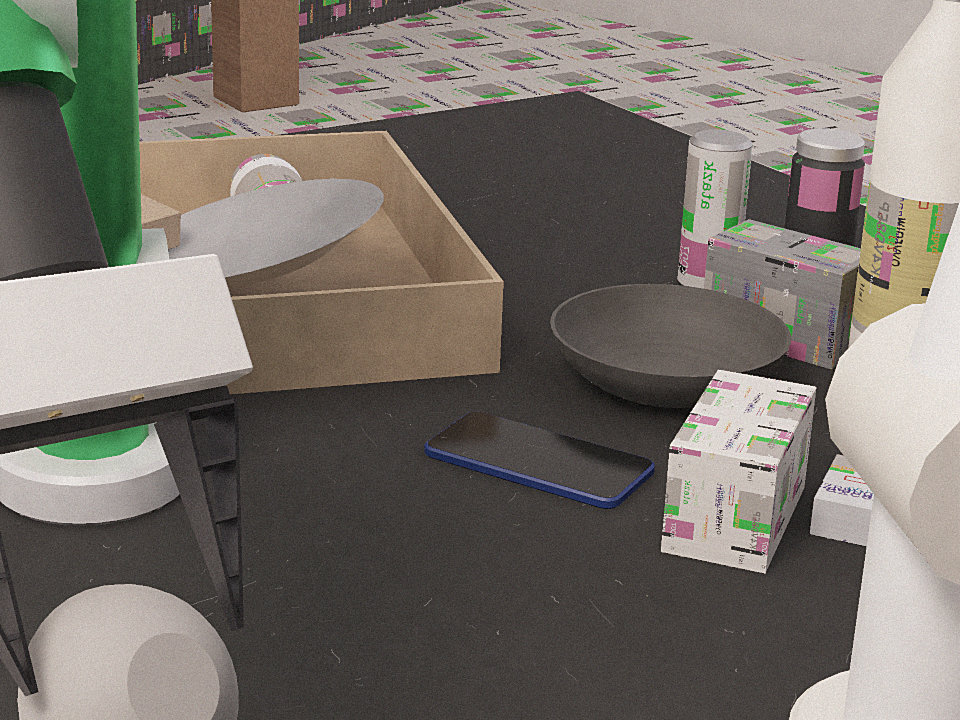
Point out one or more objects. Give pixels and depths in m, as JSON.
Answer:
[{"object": "box", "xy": [737, 470], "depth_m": 1.099}, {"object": "bowl", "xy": [666, 340], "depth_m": 1.427}]

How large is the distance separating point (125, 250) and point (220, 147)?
579mm

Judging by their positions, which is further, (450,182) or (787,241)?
(450,182)

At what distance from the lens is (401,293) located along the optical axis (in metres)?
1.338

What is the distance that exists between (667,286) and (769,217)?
0.345 m

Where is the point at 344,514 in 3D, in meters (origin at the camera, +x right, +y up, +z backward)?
(-0.088, -0.100, -1.171)

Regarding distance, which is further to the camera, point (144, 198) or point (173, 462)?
point (144, 198)

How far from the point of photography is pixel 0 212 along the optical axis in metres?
0.625

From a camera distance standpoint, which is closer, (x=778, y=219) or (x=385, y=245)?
(x=385, y=245)

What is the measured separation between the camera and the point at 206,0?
4.500 m

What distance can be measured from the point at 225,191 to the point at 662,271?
415mm

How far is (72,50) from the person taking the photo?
0.664 metres

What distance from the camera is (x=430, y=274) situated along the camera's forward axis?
5.102 ft

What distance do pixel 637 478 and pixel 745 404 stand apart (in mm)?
96

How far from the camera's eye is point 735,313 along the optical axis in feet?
4.650

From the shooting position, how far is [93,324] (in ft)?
2.073

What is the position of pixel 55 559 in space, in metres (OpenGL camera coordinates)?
(-0.260, -0.122, -1.105)

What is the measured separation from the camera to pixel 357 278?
1.551m
